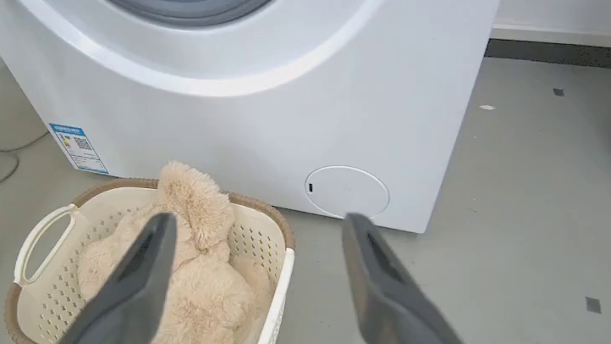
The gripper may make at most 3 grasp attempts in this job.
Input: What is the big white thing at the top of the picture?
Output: A front-loading washing machine
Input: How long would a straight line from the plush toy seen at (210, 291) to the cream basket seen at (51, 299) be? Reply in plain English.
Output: distance from the plush toy seen at (210, 291) to the cream basket seen at (51, 299) is roughly 195 millimeters
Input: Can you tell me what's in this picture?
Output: A fluffy beige item sits in a cream basket with a brown rim, in front of a white front-loading washing machine, with two dark gripper fingers in the foreground.
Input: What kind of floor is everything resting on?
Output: Everything is resting on a plain grey floor.
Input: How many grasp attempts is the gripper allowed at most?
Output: The gripper is allowed at most 3 grasp attempts.
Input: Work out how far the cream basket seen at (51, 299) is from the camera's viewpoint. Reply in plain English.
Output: The camera sees the cream basket seen at (51, 299) at a depth of 449 millimeters.
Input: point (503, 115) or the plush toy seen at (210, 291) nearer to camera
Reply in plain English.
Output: Between point (503, 115) and the plush toy seen at (210, 291), the one more in the foreground is the plush toy seen at (210, 291).
